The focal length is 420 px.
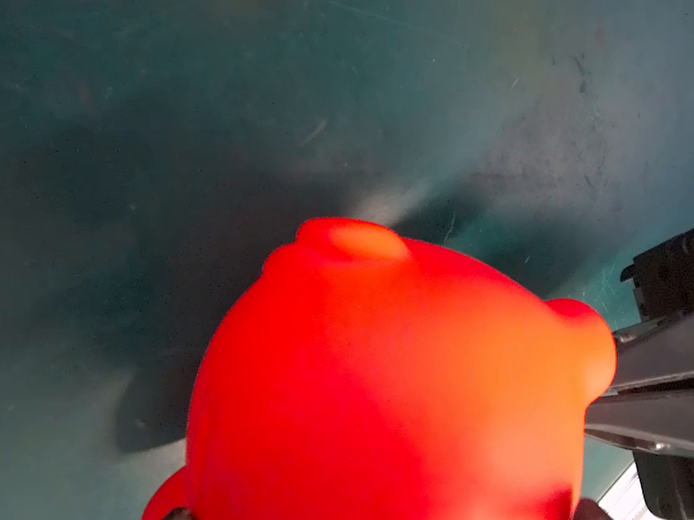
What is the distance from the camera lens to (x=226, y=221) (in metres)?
0.136

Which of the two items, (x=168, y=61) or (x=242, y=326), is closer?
(x=242, y=326)

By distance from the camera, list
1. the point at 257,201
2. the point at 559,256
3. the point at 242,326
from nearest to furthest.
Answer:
the point at 242,326
the point at 257,201
the point at 559,256

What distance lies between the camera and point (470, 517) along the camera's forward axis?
0.077 m

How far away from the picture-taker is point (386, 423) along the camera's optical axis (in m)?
0.080

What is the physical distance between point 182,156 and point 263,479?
3.41 inches

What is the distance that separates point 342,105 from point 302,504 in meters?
0.111

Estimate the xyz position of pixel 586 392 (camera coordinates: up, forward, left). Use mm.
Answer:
(-30, 95, -58)

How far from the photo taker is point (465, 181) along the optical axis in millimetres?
170

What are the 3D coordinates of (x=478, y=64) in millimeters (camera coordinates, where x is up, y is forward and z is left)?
(71, 158, -52)

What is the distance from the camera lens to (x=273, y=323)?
91 mm

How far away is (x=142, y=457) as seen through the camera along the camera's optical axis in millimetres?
147

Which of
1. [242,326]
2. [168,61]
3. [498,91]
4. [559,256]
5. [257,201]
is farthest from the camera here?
[559,256]

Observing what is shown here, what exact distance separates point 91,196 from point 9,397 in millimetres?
59

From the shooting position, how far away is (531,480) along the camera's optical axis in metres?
0.081

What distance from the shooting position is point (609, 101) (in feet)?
0.629

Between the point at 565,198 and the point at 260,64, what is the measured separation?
6.04 inches

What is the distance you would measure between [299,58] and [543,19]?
106mm

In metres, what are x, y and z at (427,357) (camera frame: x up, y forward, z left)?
(-0.018, 0.082, -0.016)

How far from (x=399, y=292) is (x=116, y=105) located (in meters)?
0.090

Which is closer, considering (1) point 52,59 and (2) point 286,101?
(1) point 52,59

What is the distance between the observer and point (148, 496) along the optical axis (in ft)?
0.497

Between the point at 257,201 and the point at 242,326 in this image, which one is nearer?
the point at 242,326
